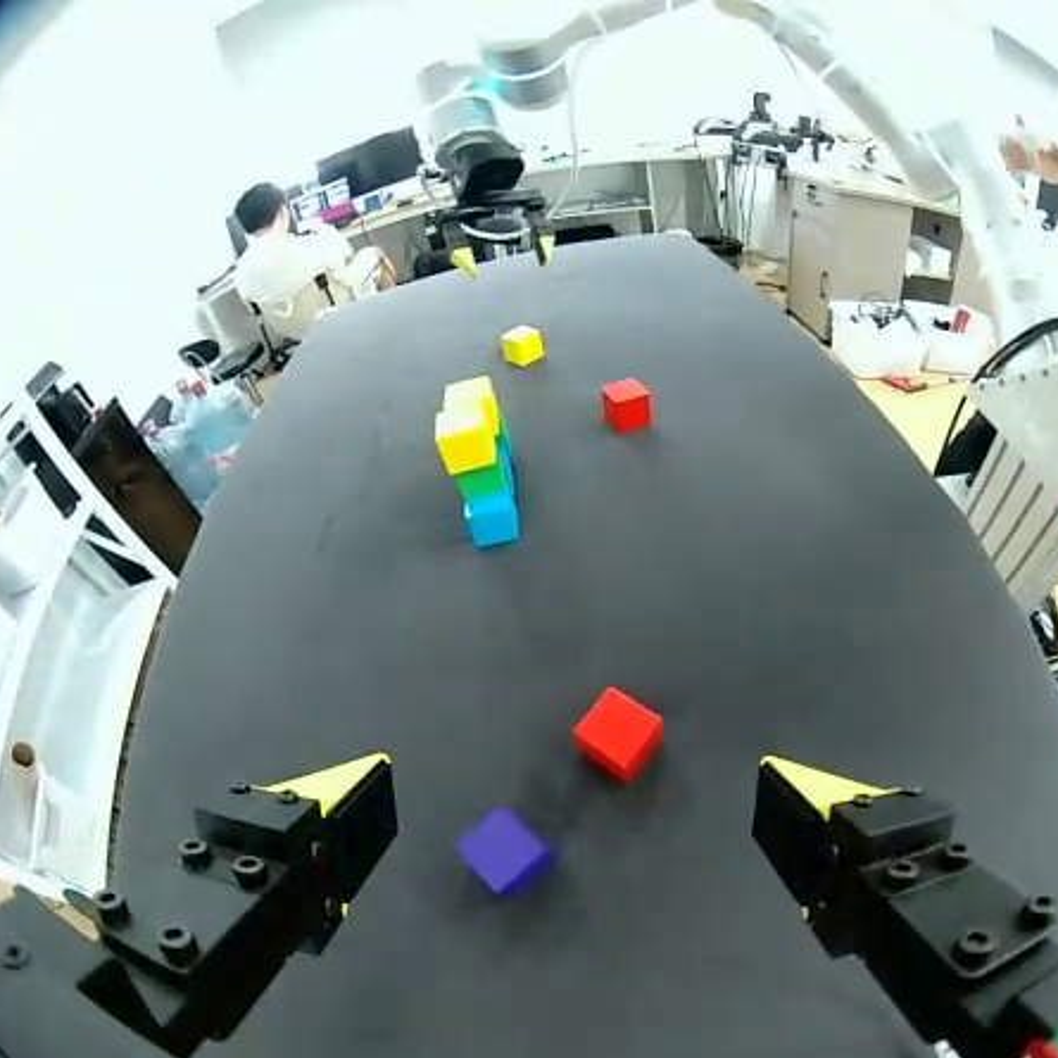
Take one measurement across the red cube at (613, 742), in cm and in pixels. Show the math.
Actual size ≈ 3.6 cm
Edge pixels: (598, 766), (640, 703)
Apparent size = √((640 − 598)² + (766 − 703)²) = 76 px
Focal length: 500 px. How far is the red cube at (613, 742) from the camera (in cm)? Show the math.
Depth = focal length × actual size / apparent size = 500 × 3.6 / 76 = 23.7 cm
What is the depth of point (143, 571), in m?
1.350
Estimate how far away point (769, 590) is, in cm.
28.7
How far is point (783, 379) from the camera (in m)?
0.418
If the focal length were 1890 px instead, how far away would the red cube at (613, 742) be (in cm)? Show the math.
Depth = focal length × actual size / apparent size = 1890 × 3.6 / 76 = 89.5 cm
